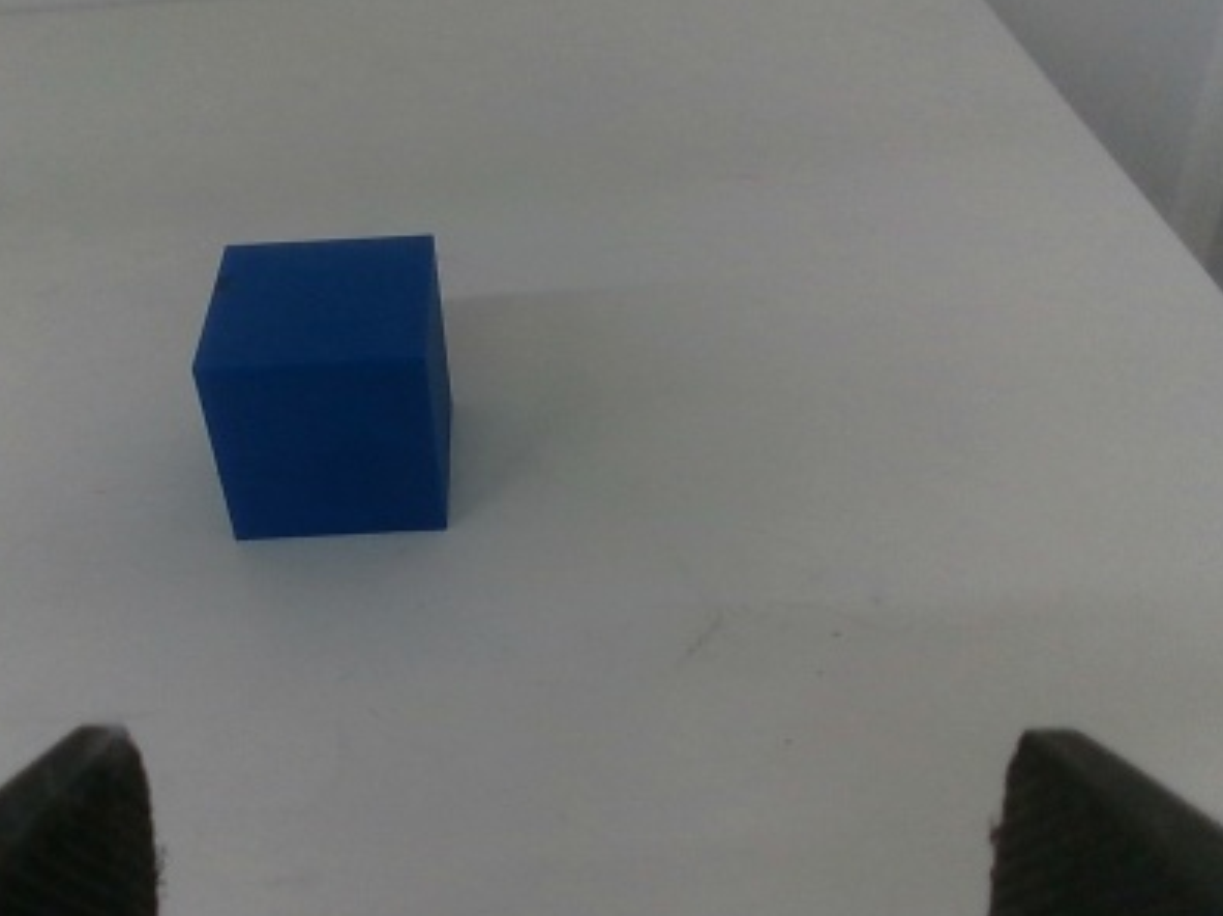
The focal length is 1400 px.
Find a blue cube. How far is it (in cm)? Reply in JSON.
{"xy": [321, 364], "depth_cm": 30.0}
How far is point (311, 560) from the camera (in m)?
0.328
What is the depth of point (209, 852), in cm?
26.5
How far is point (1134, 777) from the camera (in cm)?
10.5
